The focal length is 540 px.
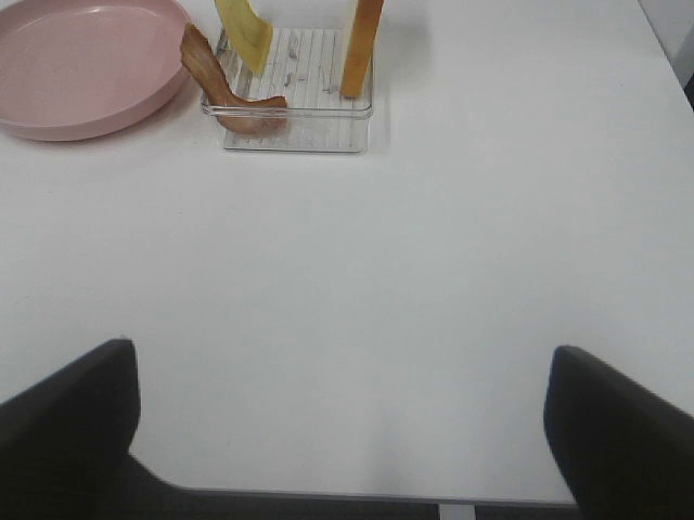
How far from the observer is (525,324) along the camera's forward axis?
1.174 ft

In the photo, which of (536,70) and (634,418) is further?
(536,70)

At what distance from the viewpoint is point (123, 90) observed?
483mm

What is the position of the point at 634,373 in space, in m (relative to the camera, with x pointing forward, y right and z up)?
(0.339, 0.178, -0.082)

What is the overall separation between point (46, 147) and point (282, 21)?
253 mm

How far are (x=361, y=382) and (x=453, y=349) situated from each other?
0.063m

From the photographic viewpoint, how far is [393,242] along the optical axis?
0.396m

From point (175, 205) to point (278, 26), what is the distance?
23.5 centimetres

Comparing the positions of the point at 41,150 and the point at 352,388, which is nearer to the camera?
the point at 352,388

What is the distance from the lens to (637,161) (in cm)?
43.8

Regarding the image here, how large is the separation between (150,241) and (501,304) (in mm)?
254

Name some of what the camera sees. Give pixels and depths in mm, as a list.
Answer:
- plate [77,64]: 502 mm

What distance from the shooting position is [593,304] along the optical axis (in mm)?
365

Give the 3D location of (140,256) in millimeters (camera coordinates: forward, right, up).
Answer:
(391, -148, -11)

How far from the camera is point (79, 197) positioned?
1.386 ft

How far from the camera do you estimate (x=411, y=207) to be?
0.414m

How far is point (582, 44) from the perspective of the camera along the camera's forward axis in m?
0.523

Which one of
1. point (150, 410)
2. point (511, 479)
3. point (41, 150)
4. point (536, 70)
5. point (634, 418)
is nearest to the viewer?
point (634, 418)
